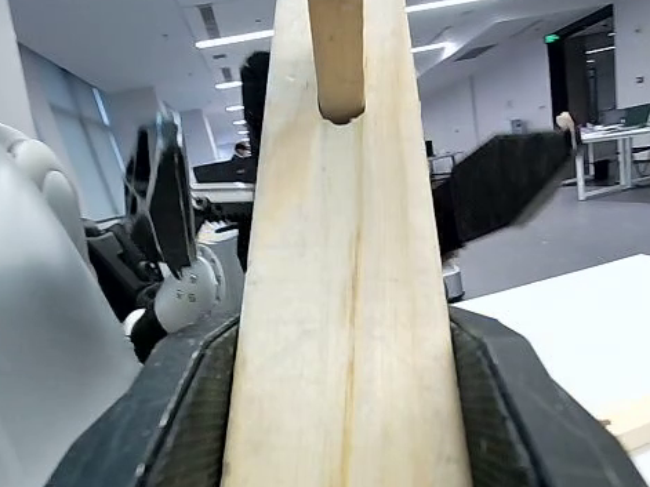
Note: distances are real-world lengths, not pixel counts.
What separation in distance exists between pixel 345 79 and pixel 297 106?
15mm

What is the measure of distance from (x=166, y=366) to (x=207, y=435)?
0.014 metres

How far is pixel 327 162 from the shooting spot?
0.103 metres

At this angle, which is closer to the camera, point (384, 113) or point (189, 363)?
point (189, 363)

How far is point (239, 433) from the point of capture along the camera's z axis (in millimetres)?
70

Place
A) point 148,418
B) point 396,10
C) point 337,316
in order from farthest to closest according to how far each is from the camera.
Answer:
1. point 396,10
2. point 337,316
3. point 148,418

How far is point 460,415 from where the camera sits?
6.9 cm

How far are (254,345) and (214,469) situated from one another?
0.88 inches

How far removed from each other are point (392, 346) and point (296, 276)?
0.98 inches

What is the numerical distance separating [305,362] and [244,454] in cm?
1.9

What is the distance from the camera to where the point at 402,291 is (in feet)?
0.276

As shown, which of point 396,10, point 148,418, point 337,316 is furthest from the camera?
point 396,10

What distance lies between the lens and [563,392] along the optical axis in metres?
0.061

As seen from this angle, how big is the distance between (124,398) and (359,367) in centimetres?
3.9

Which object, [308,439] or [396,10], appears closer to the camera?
[308,439]

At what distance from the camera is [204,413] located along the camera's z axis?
68 mm

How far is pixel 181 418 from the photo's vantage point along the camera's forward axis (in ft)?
0.201

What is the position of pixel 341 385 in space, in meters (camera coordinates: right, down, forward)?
(0.003, 0.026, 0.073)

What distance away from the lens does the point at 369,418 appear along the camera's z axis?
70mm

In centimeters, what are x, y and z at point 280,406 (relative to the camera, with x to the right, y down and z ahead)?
(-0.8, 2.9, 7.2)

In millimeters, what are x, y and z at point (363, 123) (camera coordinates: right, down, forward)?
(10, -29, 107)

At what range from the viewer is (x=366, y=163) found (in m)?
0.101

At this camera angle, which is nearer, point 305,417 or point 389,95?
point 305,417
